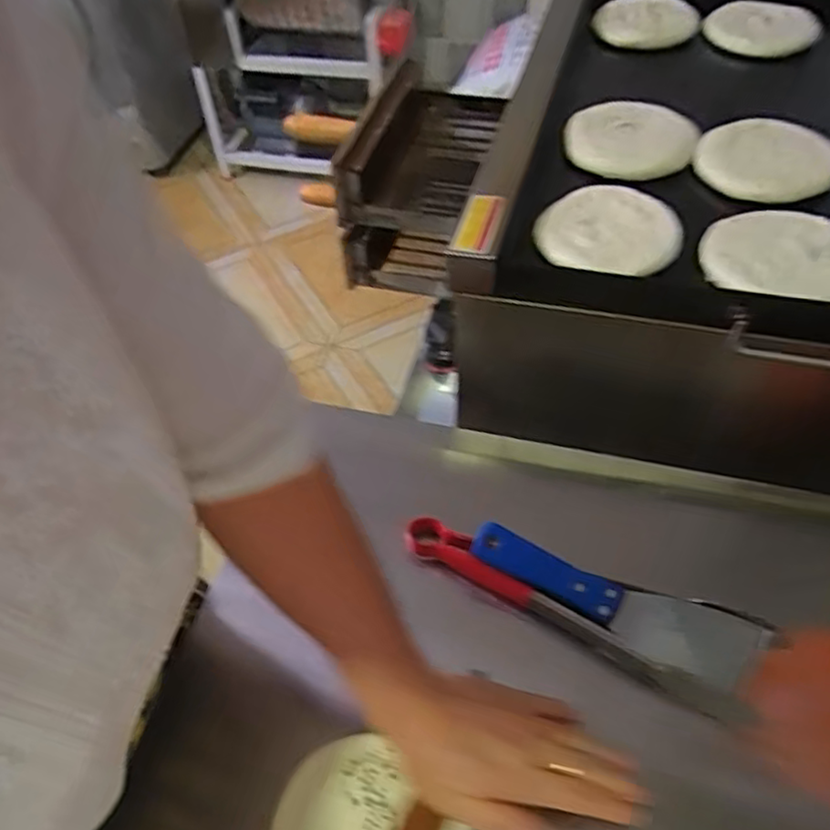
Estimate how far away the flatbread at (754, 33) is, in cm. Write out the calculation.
Edges: (702, 24), (820, 35)
True span ≈ 14.9 cm
Span in the image = √((820 - 702)² + (35 - 24)²) = 119 px
Focal length ≈ 660 px
Distance from the camera = focal length × true span / span in the image = 660 × 14.9 / 119 = 82.6 cm
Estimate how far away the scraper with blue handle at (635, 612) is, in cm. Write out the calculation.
Edges: (470, 551), (758, 657)
True span ≈ 23.3 cm
Span in the image = √((758 - 470)² + (657 - 551)²) = 307 px
Distance from the camera = focal length × true span / span in the image = 660 × 23.3 / 307 = 50.1 cm
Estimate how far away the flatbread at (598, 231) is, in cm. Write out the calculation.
Edges: (535, 222), (683, 239)
True span ≈ 13.7 cm
Span in the image = √((683 - 535)² + (239 - 222)²) = 149 px
Distance from the camera = focal length × true span / span in the image = 660 × 13.7 / 149 = 60.7 cm
